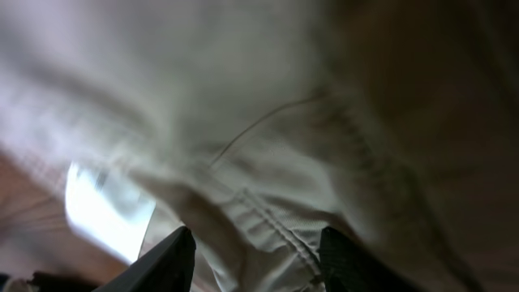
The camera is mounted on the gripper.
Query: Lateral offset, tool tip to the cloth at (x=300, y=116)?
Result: 0.016 m right
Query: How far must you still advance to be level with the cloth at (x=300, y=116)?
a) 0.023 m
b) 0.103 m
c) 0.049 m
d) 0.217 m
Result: a)
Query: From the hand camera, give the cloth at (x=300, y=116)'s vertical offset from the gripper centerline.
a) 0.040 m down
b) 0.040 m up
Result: b)
